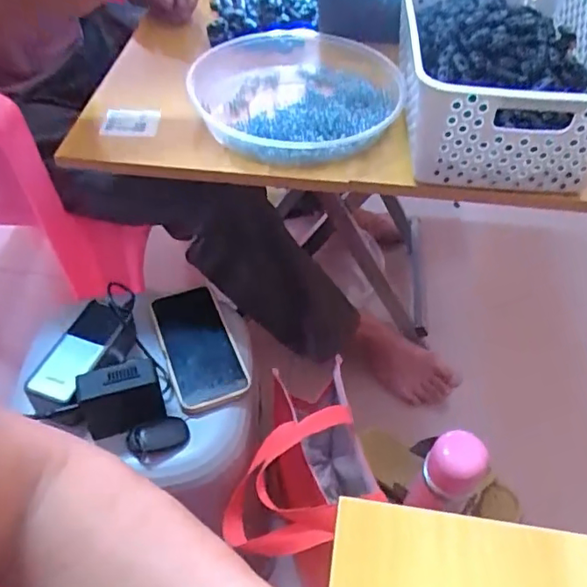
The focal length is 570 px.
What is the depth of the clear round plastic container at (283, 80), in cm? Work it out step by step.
Endpoints: (188, 95), (403, 95)
Real span ≈ 24.2 cm
Apparent span = 403 − 188 = 215 px
Distance = focal length × real span / apparent span = 570 × 24.2 / 215 = 64.2 cm
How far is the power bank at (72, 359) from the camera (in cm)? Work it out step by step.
Endpoints: (114, 301), (41, 399)
Real span ≈ 13.3 cm
Apparent span = √((114 − 41)² + (399 − 301)²) = 122 px
Distance = focal length × real span / apparent span = 570 × 13.3 / 122 = 62.1 cm
